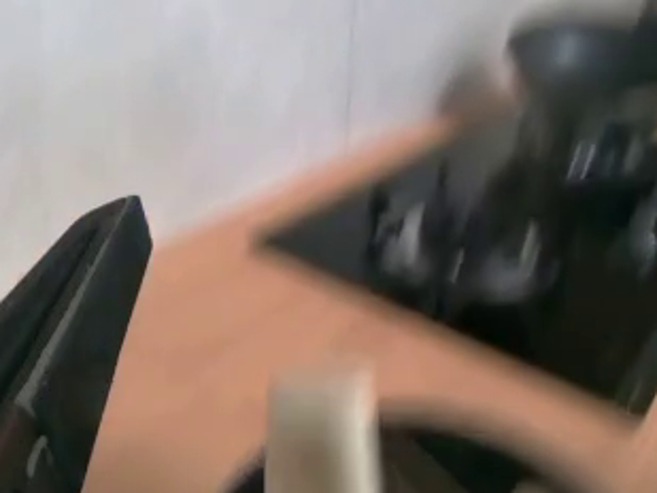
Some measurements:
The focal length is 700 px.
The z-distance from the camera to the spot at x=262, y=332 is 642 millimeters.
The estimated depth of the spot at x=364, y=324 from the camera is 667 millimeters.
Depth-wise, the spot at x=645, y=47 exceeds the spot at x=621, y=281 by 221 millimeters.
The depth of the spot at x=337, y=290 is 713 millimeters.
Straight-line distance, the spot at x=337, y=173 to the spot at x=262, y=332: 352 millimeters.
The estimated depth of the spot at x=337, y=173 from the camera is 935 millimeters.
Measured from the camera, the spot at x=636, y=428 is 567 millimeters away.
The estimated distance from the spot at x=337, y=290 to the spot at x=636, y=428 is 309 millimeters.
